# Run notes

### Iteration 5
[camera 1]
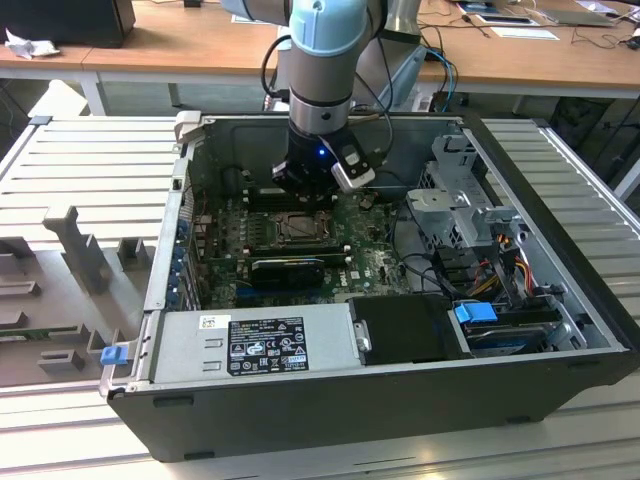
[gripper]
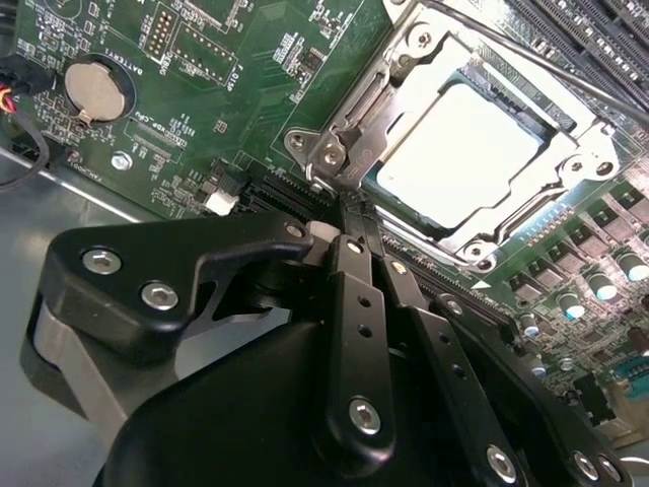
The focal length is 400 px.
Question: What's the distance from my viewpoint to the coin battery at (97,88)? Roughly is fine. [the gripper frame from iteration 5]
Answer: 0.13 meters


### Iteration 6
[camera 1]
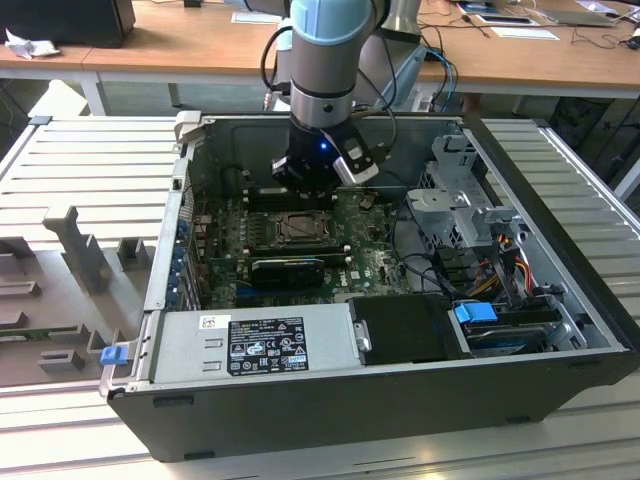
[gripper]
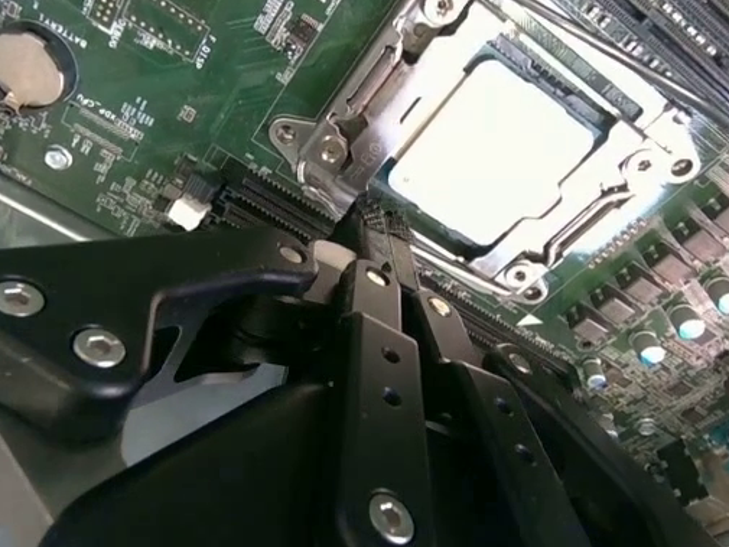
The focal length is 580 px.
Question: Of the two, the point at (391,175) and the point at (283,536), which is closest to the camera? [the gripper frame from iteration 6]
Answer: The point at (283,536)

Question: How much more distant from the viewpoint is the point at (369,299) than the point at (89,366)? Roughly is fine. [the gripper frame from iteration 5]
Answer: 0.03 meters

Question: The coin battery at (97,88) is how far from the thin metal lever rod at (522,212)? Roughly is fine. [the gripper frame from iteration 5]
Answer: 0.16 meters

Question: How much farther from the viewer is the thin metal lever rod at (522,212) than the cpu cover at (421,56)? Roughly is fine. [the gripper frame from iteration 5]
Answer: 0.03 meters

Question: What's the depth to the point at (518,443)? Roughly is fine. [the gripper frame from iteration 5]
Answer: 0.09 meters

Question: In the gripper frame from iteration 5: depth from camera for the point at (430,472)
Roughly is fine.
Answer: 0.07 meters

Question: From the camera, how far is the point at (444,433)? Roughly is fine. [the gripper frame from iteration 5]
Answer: 0.07 meters

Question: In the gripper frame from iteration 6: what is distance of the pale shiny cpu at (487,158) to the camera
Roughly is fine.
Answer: 0.15 meters

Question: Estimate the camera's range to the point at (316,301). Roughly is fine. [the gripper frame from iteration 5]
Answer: 0.10 meters

